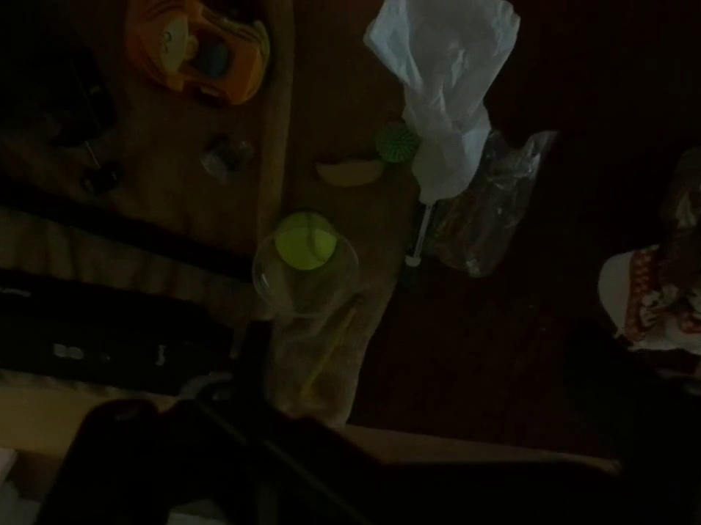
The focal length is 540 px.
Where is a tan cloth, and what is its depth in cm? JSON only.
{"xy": [335, 399], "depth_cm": 69.1}
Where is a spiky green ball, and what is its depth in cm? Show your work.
Location: (397, 141)
Edge pixels: (380, 129), (410, 159)
Size in pixels = √((410 - 380)² + (159 - 129)²) = 42 px
Real size ≈ 3.9 cm
Distance = focal length · real size / size in pixels = 540 · 3.9 / 42 = 50.1 cm
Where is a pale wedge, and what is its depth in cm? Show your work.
Location: (351, 173)
Edge pixels: (318, 176), (383, 170)
Size in pixels = √((383 - 318)² + (176 - 170)²) = 65 px
Real size ≈ 6.3 cm
Distance = focal length · real size / size in pixels = 540 · 6.3 / 65 = 52.3 cm
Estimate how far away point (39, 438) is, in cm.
170.4
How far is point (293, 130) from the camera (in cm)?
51.6
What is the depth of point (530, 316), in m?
0.646
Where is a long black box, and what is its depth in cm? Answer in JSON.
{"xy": [29, 319], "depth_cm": 54.3}
